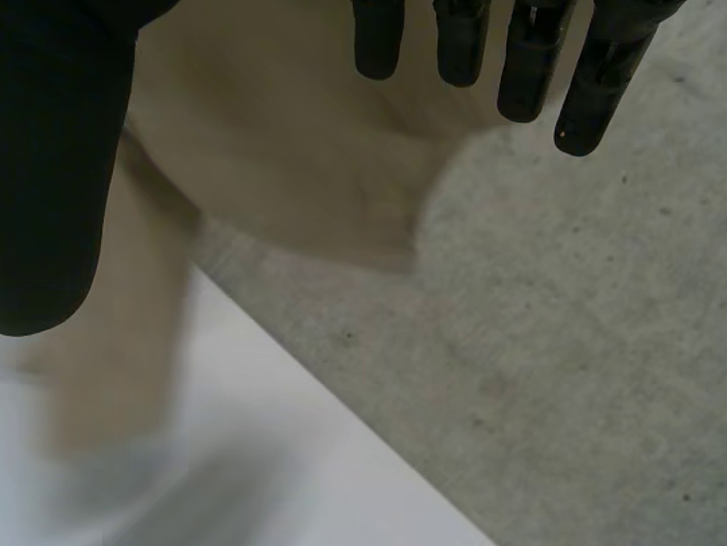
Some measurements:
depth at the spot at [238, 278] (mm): 754
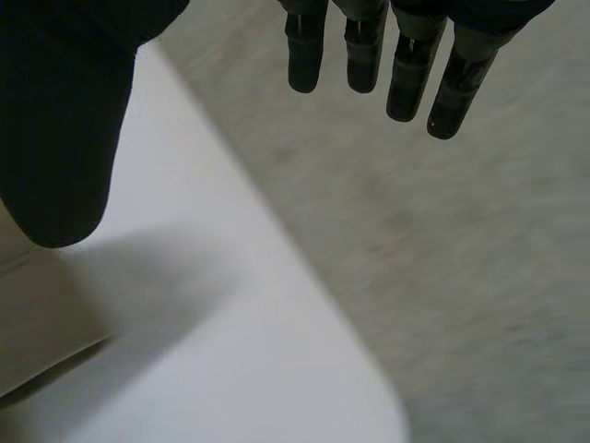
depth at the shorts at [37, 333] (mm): 233
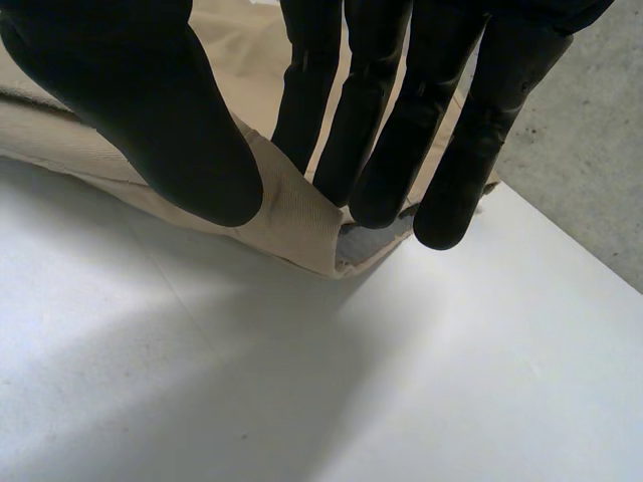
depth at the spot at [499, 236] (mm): 451
